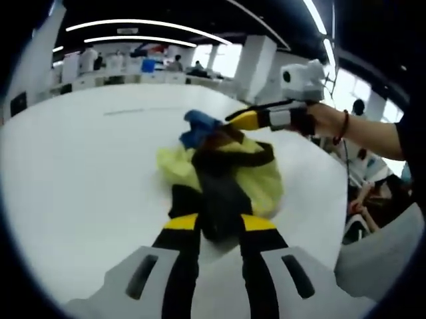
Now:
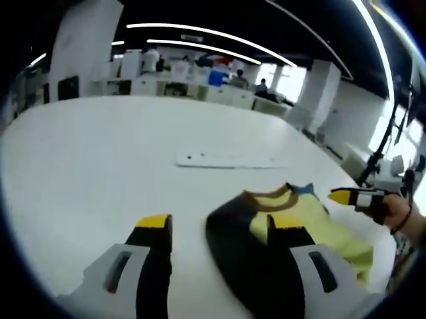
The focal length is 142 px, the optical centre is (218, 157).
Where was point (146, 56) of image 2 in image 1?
[84, 57]
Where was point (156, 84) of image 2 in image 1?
[94, 81]
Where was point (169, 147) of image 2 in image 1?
[101, 110]
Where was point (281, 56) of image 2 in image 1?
[216, 36]
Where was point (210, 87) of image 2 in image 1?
[143, 74]
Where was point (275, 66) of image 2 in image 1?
[210, 46]
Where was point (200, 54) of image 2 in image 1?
[136, 46]
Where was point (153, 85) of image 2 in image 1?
[91, 83]
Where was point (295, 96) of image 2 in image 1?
[231, 72]
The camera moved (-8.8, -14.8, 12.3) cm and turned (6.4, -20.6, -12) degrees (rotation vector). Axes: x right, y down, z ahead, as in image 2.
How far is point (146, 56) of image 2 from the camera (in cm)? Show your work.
In image 1: (84, 57)
Lens distortion: too large to triangulate
Depth by eye ~ 302.6 cm
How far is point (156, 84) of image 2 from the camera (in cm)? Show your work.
In image 1: (94, 81)
Lens distortion: too large to triangulate
Depth by eye ~ 175.1 cm
